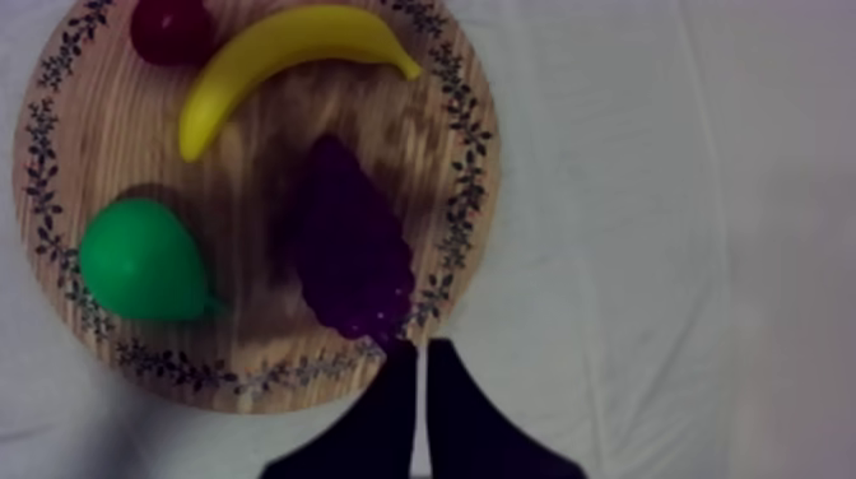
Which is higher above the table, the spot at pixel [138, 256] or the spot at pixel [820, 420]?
It's the spot at pixel [820, 420].
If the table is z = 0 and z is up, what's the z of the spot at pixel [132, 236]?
Its height is 0.053 metres.
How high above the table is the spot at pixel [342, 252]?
Its height is 0.044 metres.
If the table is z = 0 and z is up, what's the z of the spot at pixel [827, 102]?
It's 0.109 metres up.
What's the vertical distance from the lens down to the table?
The camera is at 0.292 metres.
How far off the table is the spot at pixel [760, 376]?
Its height is 0.029 metres.
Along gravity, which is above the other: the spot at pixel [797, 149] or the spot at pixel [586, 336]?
The spot at pixel [797, 149] is higher.
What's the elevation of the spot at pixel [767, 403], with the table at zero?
Its height is 0.040 metres.
